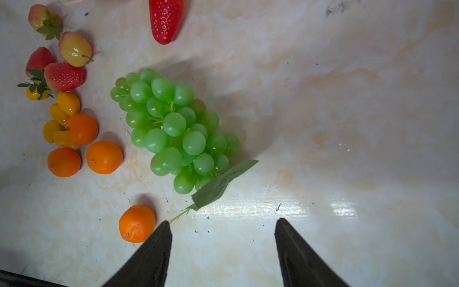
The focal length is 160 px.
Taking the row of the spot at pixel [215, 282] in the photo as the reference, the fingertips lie above it.
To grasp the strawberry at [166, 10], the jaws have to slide left.
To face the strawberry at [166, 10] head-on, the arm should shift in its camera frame up.
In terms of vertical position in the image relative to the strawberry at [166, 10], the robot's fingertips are further down.
